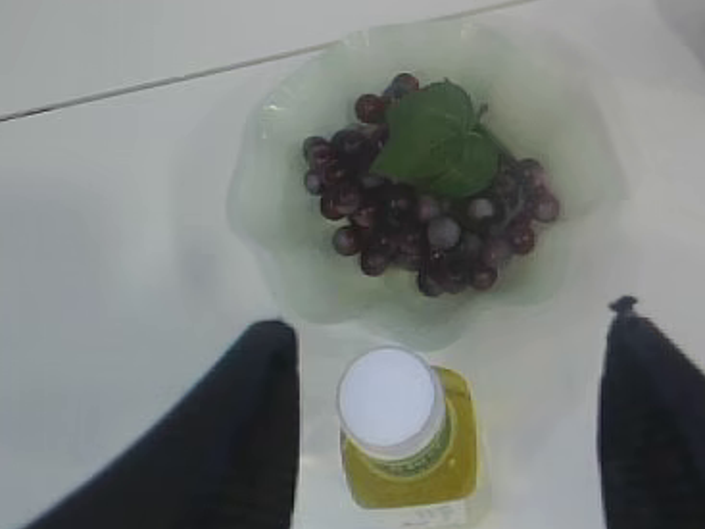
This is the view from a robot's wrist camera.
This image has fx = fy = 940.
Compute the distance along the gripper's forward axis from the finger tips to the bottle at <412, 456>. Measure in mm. Approximately 191mm.
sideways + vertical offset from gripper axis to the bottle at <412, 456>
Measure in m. 0.011m to the left, 0.168m down.
